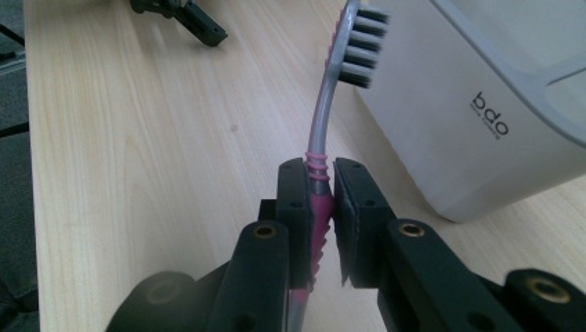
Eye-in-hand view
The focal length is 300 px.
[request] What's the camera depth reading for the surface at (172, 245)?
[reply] 0.198 m
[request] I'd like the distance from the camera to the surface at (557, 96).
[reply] 0.163 m
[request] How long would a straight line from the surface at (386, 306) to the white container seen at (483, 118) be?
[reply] 0.099 m
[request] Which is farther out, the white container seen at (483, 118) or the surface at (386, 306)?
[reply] the white container seen at (483, 118)
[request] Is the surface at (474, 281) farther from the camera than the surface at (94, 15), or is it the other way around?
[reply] the surface at (94, 15)
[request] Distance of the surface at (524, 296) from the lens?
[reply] 0.052 m
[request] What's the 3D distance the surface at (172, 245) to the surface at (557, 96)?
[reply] 0.244 m
